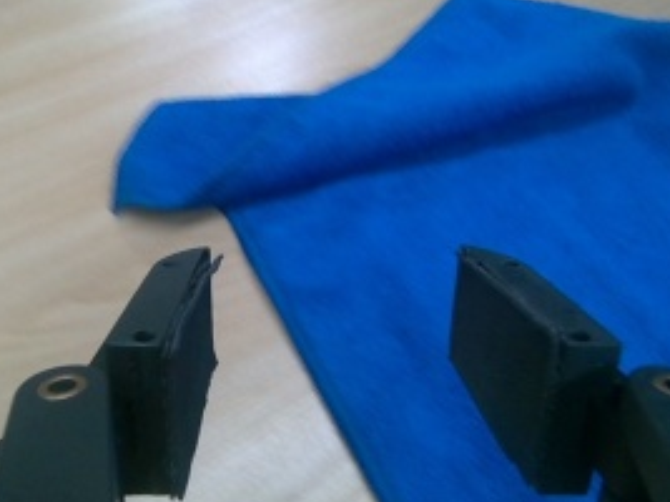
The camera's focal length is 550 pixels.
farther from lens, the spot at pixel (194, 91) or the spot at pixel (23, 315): The spot at pixel (194, 91)
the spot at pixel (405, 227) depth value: 9.0 inches
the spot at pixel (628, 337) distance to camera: 8.2 inches
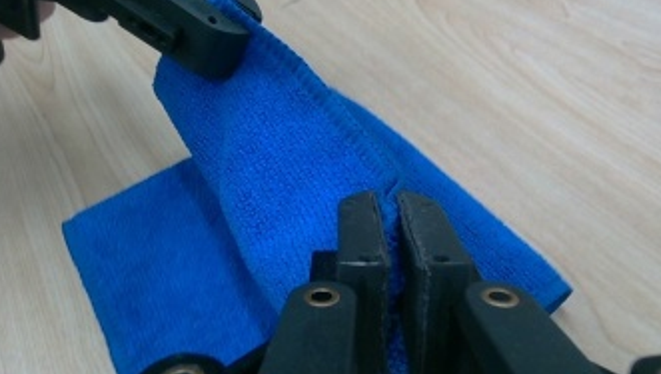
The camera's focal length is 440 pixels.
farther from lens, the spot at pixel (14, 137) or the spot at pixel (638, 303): The spot at pixel (14, 137)
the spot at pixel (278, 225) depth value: 5.0 inches
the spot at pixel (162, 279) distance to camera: 7.3 inches
